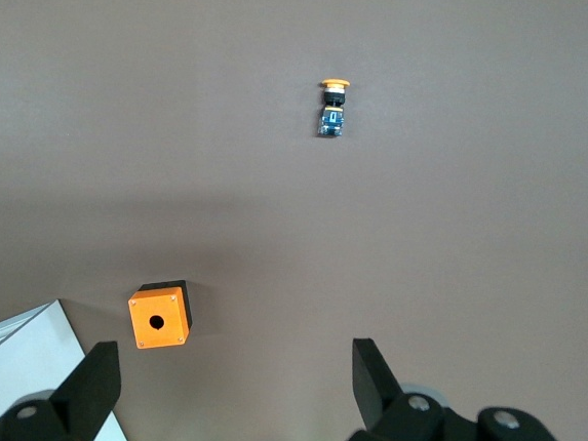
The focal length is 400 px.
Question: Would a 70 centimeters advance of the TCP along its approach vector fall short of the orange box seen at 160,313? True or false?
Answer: false

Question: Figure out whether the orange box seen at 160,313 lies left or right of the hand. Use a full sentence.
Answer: To line up with the orange box seen at 160,313, the gripper must shift left.

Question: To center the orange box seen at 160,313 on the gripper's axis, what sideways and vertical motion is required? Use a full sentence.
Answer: The sideways and vertical offset from the gripper's axis to the orange box seen at 160,313 is 13.3 centimeters to the left and 14.8 centimeters down.

